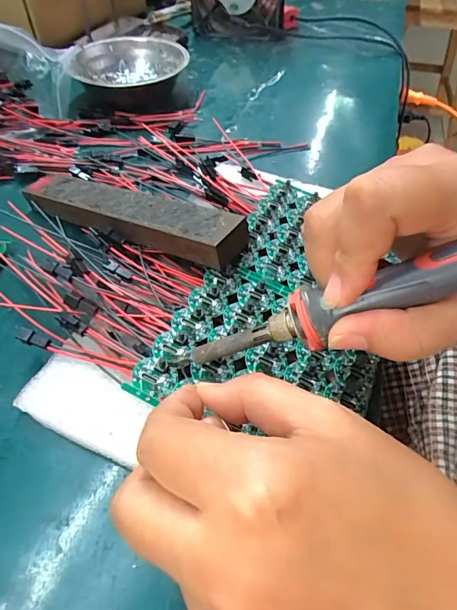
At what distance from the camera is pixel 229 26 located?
56.8cm

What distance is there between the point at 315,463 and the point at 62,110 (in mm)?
459

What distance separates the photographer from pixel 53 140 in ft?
1.304

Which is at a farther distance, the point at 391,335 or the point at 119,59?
the point at 119,59

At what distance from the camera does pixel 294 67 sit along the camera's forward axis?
1.693 ft

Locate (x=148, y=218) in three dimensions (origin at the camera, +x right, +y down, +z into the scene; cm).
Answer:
(-5.1, -5.5, 26.7)

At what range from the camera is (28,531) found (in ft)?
0.640

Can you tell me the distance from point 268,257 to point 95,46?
36.4cm

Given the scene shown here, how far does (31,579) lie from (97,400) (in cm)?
8.0

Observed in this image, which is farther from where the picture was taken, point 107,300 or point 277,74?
point 277,74

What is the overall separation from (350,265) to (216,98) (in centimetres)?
37.9

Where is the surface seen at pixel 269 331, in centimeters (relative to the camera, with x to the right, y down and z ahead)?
(1.8, 1.1, 18.6)

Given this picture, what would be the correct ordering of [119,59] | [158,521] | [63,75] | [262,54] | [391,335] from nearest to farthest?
1. [158,521]
2. [391,335]
3. [63,75]
4. [119,59]
5. [262,54]

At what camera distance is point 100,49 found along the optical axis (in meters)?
0.470

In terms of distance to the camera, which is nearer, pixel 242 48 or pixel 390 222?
pixel 390 222

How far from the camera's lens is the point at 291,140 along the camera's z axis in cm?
40.9

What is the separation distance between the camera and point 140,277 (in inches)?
10.20

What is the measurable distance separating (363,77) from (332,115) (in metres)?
0.127

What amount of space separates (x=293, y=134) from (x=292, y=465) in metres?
0.373

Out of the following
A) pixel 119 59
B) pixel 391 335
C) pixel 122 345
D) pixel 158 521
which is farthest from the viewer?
pixel 119 59

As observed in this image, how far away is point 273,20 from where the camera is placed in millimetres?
549

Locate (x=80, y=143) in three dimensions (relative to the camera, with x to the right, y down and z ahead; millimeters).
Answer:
(-139, -151, 397)

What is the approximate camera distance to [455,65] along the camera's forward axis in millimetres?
1657
